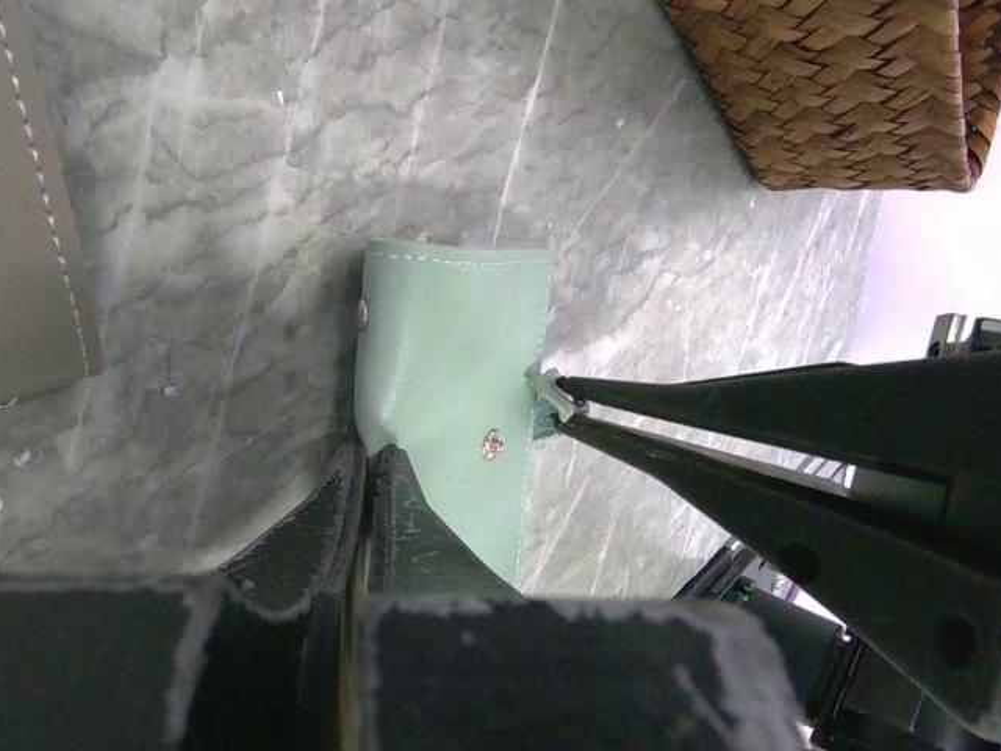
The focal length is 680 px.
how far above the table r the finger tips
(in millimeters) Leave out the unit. 23
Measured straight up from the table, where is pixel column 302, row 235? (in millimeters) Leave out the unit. 0
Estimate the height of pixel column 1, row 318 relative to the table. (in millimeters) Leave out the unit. 18
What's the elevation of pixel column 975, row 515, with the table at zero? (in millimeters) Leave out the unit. 120
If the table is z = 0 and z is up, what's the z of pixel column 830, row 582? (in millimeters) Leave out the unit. 104
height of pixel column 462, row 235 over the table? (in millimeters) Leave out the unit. 0
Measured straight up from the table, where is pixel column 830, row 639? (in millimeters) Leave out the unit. 68
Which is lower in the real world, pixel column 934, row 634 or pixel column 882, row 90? pixel column 882, row 90
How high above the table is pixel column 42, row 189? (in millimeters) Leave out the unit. 21
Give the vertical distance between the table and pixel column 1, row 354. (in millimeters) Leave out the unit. 17
